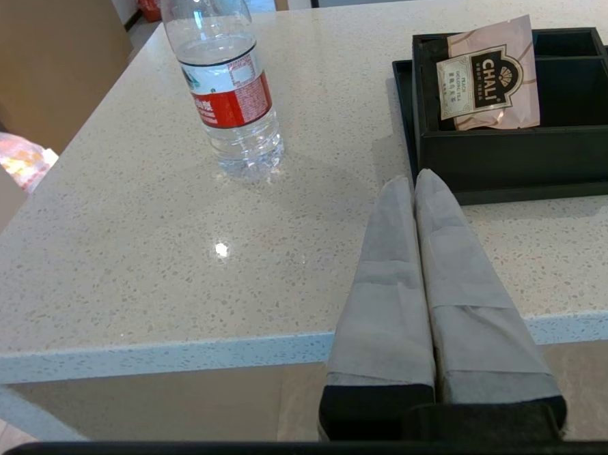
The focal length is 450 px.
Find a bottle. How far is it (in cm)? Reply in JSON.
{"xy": [205, 13], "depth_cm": 30.8}
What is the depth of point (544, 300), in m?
0.305
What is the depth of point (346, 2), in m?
1.769
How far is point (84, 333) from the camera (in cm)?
31.3
